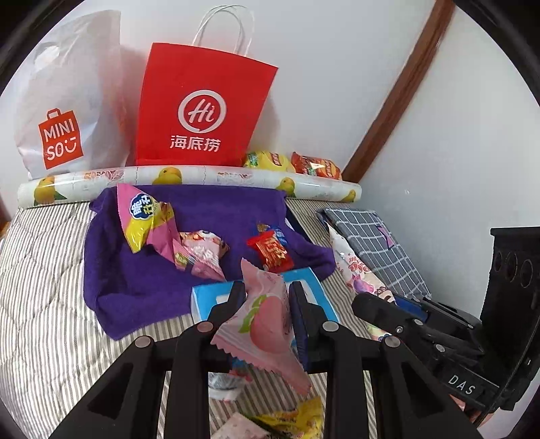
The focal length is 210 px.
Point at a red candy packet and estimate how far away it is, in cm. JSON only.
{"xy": [270, 253], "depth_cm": 30.7}
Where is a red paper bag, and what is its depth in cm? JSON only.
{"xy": [202, 108], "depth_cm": 29.6}
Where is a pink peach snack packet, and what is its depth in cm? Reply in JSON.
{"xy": [267, 321], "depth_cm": 8.6}
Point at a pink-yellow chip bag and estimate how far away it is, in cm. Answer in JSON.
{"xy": [149, 219], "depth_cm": 22.8}
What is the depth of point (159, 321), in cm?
20.4
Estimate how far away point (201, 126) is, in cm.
32.2
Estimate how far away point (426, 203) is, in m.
0.498
